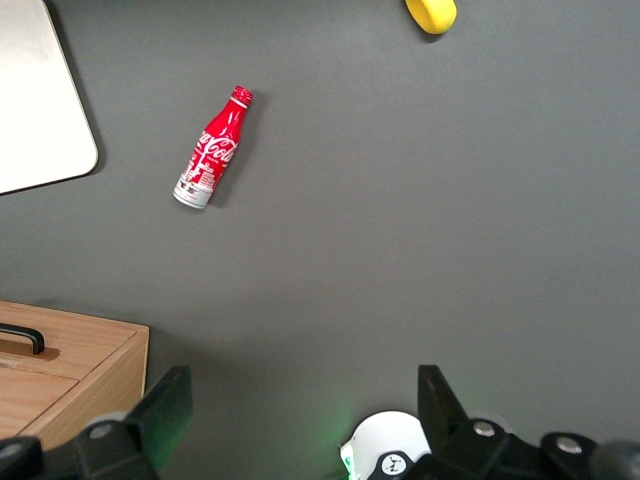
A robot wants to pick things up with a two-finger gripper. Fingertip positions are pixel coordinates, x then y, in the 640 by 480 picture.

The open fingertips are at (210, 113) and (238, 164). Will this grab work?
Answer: Yes

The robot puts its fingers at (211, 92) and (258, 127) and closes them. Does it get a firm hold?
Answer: No

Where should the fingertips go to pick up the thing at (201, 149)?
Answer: [[197, 135], [238, 159]]

